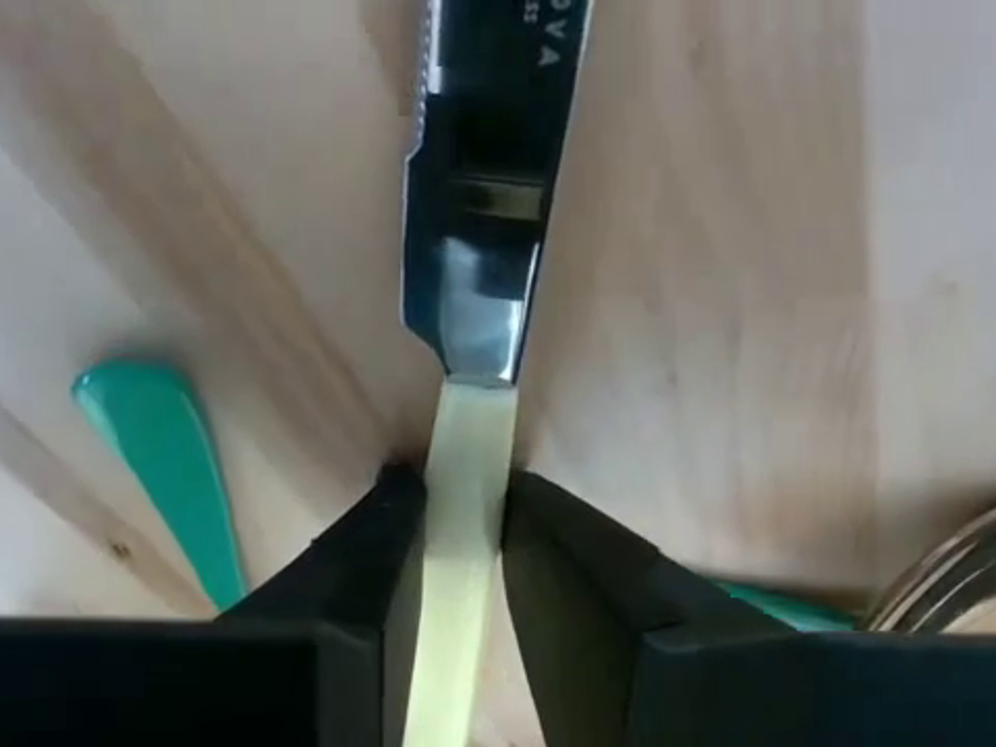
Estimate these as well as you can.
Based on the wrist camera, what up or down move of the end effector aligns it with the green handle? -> 11mm up.
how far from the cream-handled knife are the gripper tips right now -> 21mm.
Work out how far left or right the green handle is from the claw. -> 43mm to the left.
